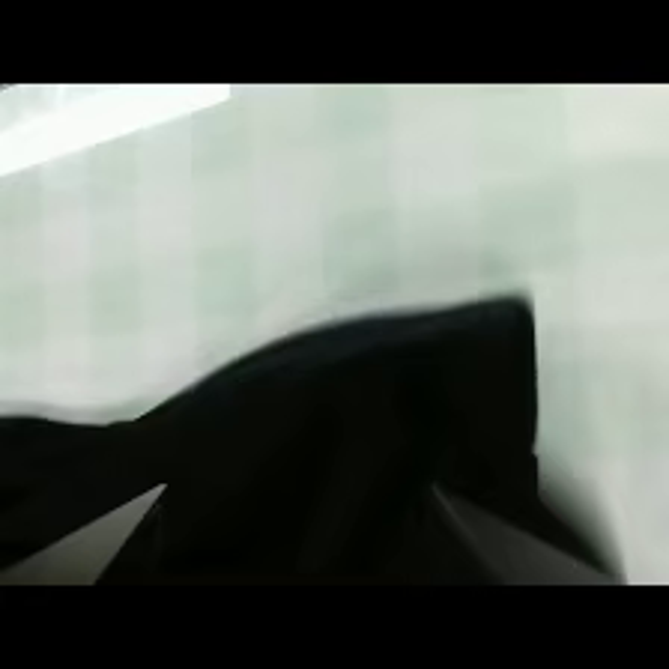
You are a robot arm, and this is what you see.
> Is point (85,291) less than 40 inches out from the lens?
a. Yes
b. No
a
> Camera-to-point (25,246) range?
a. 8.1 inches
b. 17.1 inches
b
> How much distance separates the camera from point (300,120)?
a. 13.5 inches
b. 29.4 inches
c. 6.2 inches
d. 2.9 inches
a
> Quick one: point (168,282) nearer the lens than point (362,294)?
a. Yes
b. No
b
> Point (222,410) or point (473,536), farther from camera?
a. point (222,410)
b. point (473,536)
a
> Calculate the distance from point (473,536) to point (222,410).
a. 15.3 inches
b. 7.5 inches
b
